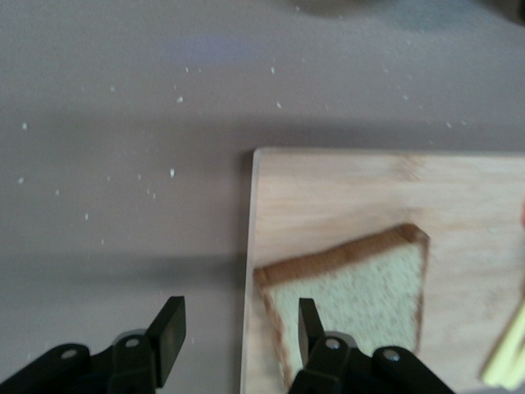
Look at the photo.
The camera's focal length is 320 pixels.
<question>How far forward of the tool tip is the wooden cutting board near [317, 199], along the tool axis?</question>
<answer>around 37 millimeters</answer>
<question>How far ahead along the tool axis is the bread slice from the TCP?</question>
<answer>around 42 millimeters</answer>
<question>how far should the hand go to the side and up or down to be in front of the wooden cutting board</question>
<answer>right by 44 millimeters and up by 55 millimeters</answer>
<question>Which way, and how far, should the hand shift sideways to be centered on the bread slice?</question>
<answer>right by 76 millimeters</answer>
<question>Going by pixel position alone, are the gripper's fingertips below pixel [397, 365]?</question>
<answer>no</answer>
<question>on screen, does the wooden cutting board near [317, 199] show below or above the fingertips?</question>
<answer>above</answer>
